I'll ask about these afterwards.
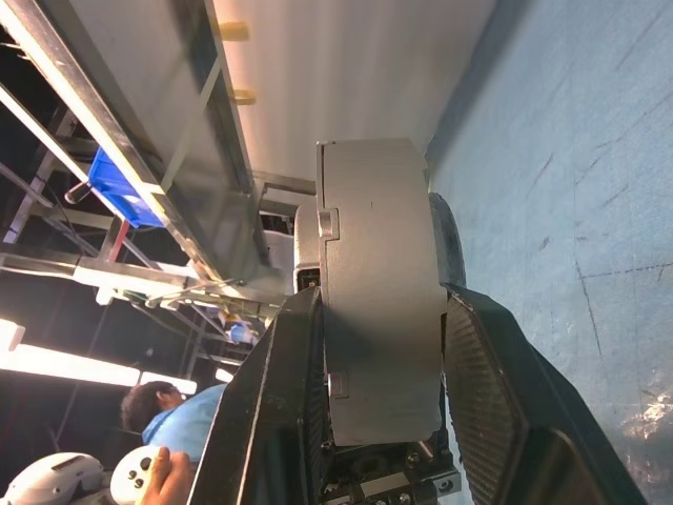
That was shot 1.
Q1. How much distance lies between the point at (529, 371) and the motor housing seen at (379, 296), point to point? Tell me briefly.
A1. Looks like 3 cm.

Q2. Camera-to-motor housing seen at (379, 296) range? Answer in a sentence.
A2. The depth is 9 cm.

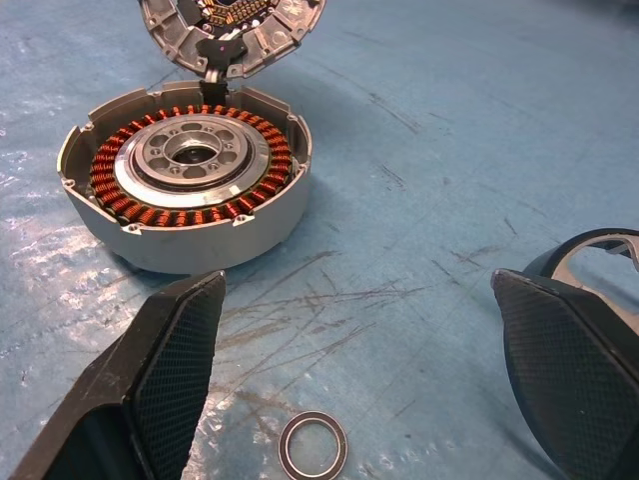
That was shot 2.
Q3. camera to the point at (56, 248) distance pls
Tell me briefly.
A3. Roughly 16 cm.

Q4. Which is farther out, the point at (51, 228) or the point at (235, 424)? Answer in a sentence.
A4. The farther one is the point at (51, 228).

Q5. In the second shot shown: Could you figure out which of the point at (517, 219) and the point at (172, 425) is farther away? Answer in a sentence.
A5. I think the point at (517, 219).

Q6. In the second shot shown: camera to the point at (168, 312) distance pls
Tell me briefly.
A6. 7 cm.

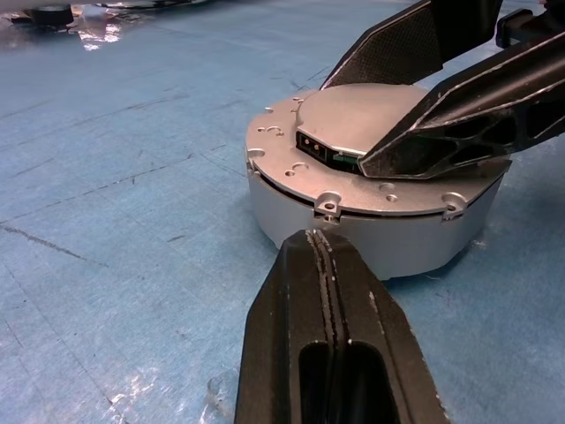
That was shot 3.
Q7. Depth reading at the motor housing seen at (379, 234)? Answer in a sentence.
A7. It's about 10 cm away.

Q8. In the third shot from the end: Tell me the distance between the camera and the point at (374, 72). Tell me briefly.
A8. Looks like 82 cm.

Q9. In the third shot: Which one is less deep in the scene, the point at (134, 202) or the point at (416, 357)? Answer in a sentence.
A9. The point at (416, 357) is nearer the lens.

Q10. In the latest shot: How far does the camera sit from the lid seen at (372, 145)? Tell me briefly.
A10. About 11 cm from the camera.

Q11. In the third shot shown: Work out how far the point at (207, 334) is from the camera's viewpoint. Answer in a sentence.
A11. The point at (207, 334) sits about 11 cm away.

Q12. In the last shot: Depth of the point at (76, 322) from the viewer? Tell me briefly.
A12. Estimated at 11 cm.

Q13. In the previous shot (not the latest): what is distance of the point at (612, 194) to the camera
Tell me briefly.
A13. Looks like 19 cm.

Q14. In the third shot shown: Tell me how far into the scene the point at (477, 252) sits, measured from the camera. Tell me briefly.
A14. 13 cm.

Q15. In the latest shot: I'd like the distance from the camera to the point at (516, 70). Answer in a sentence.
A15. The point at (516, 70) sits about 8 cm away.

